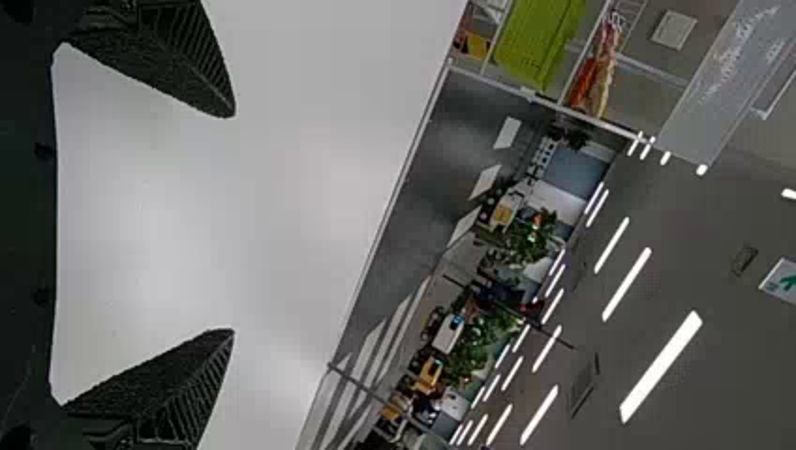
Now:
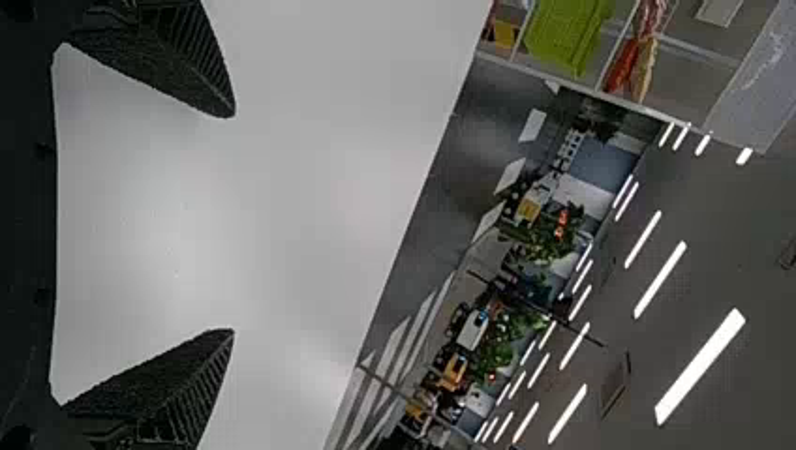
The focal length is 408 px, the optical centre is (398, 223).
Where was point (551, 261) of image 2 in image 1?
[524, 266]
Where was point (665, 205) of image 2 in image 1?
[632, 212]
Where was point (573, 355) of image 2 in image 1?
[545, 357]
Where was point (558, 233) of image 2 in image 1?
[532, 238]
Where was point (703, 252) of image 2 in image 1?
[666, 258]
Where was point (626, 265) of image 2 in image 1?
[595, 270]
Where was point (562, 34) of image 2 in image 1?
[528, 52]
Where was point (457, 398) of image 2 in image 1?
[432, 402]
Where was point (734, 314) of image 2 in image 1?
[693, 315]
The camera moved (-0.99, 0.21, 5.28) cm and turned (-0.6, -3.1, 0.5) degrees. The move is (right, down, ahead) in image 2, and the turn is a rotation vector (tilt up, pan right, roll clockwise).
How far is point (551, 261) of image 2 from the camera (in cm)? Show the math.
Same point in image 1: (524, 266)
Lens distortion: small
Corrected for the turn = (524, 266) rotated by (0.6, 3.1, -0.5) degrees = (549, 261)
Shift in x = 549 − 551 = -2 px, too small to triangulate
Depth ≈ 852.9 cm
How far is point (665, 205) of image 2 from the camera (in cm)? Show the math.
Same point in image 1: (632, 212)
Lens distortion: small
Corrected for the turn = (632, 212) rotated by (0.6, 3.1, -0.5) degrees = (662, 205)
Shift in x = 662 − 665 = -3 px, too small to triangulate
Depth ≈ 697.9 cm
